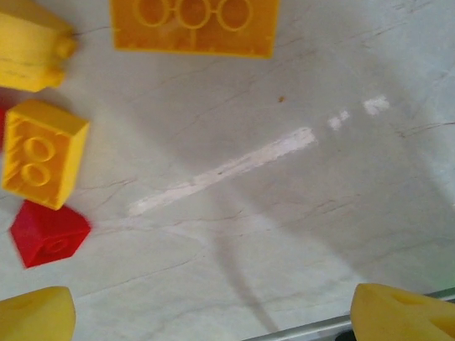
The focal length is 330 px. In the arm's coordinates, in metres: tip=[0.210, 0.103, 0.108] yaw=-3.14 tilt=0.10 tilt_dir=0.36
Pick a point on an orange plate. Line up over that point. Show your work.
Orange plate: pixel (193, 13)
Going straight down, the gripper lands at: (226, 157)
Offset right in the picture ≈ -0.013 m
Offset up in the picture ≈ 0.071 m
Picture right, in the arm's axes = (cos(yaw), sin(yaw)) = (cos(-3.14), sin(-3.14)) = (-1.000, -0.002)
Picture up, in the arm's axes = (-sin(yaw), cos(yaw)) = (0.002, -1.000)
Move = offset right · picture right + offset up · picture up = -0.013 · (-1.000, -0.002) + 0.071 · (0.002, -1.000) = (0.013, -0.071) m
Target = tip + move = (0.210, 0.103) + (0.013, -0.071) = (0.223, 0.032) m
Distance to move = √(0.013² + (-0.071)²) = 0.072 m
Already lined up (within 0.02 m)? 0.072 ≥ 0.02, so no
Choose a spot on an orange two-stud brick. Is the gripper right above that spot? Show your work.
Orange two-stud brick: pixel (42, 153)
Going straight down, the gripper lands at: (226, 157)
Offset right in the picture ≈ -0.090 m
Offset up in the picture ≈ 0.009 m
Picture right, in the arm's axes = (cos(yaw), sin(yaw)) = (cos(-3.14), sin(-3.14)) = (-1.000, -0.002)
Picture up, in the arm's axes = (-sin(yaw), cos(yaw)) = (0.002, -1.000)
Move = offset right · picture right + offset up · picture up = -0.090 · (-1.000, -0.002) + 0.009 · (0.002, -1.000) = (0.090, -0.009) m
Target = tip + move = (0.210, 0.103) + (0.090, -0.009) = (0.300, 0.094) m
Distance to move = √(0.090² + (-0.009)²) = 0.090 m
Lined up (within 0.02 m)? 0.090 ≥ 0.02, so no
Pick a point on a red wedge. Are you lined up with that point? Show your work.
Red wedge: pixel (49, 233)
Going straight down, the gripper lands at: (226, 157)
Offset right in the picture ≈ -0.098 m
Offset up in the picture ≈ -0.040 m
Picture right, in the arm's axes = (cos(yaw), sin(yaw)) = (cos(-3.14), sin(-3.14)) = (-1.000, -0.002)
Picture up, in the arm's axes = (-sin(yaw), cos(yaw)) = (0.002, -1.000)
Move = offset right · picture right + offset up · picture up = -0.098 · (-1.000, -0.002) + (-0.040) · (0.002, -1.000) = (0.098, 0.040) m
Target = tip + move = (0.210, 0.103) + (0.098, 0.040) = (0.308, 0.143) m
Distance to move = √(0.098² + 0.040²) = 0.106 m
Lined up (within 0.02 m)? 0.106 ≥ 0.02, so no
